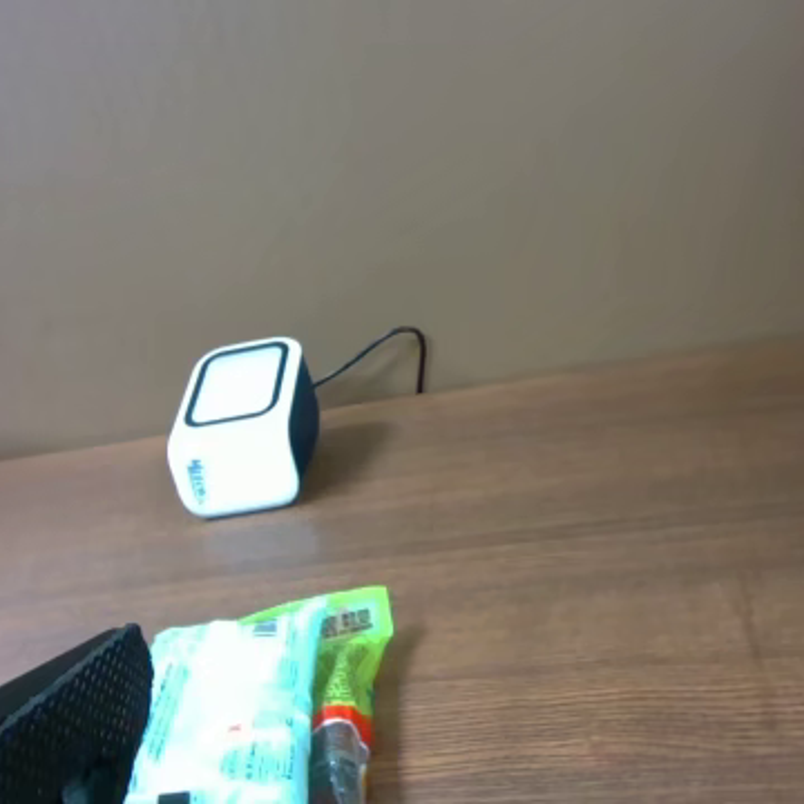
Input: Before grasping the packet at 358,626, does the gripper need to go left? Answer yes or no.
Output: Yes.
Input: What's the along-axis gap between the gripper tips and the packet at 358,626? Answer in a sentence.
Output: Moving straight along its axis, the tool tip reaches the level of the packet at 358,626 after 198 mm.
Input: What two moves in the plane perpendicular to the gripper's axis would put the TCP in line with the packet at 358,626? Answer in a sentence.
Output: To line the gripper up with the packet at 358,626 in its own frame, it should move 68 mm left and 172 mm down.
